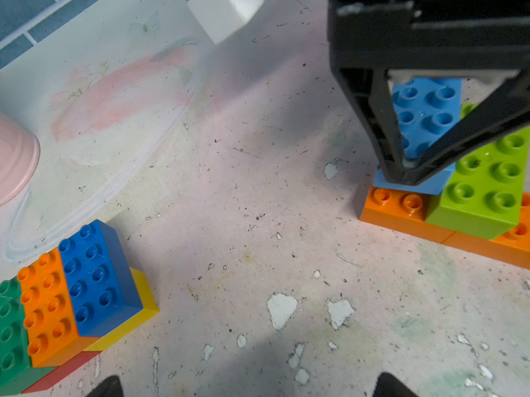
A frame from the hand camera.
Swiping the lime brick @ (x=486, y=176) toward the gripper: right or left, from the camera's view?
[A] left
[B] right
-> A
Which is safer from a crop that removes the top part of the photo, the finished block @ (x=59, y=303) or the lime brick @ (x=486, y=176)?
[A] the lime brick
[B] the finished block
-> B
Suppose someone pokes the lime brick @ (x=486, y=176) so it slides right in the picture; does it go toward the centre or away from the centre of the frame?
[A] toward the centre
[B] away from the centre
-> B
